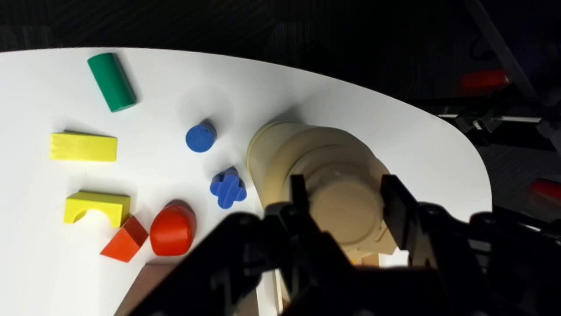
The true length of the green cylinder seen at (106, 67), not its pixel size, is 6.3 cm.
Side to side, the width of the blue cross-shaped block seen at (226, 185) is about 3.4 cm.
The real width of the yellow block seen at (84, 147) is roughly 3.0 cm.
